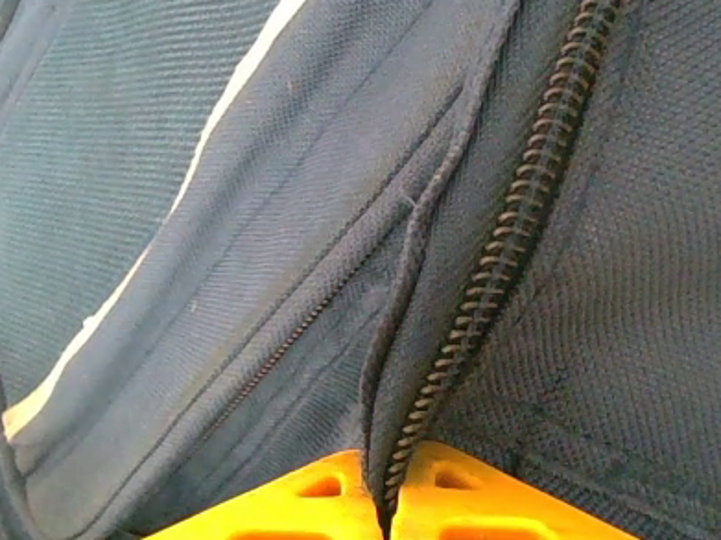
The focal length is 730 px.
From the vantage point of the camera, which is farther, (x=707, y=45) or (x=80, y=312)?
(x=80, y=312)

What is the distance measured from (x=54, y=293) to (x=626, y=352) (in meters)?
0.17

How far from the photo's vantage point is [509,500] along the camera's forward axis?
0.08m

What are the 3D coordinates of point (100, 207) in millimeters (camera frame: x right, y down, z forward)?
(-72, -18, 203)

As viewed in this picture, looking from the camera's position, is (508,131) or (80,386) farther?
(80,386)

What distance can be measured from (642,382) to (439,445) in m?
0.03

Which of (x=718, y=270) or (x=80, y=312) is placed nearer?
(x=718, y=270)

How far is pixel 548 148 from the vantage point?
0.298 ft

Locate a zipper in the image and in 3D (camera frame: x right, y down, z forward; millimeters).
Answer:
[576, 61], at (27, -26, 90)

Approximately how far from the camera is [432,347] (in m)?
0.09

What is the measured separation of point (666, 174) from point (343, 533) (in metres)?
0.06

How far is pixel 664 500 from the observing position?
107 mm

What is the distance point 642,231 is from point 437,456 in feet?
0.14

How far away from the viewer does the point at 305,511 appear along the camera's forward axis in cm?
7.6

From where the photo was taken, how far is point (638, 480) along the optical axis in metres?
0.11

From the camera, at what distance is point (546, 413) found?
4.24 inches

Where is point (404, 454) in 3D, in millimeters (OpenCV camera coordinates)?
(5, 22, 87)

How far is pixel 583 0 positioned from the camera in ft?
0.29
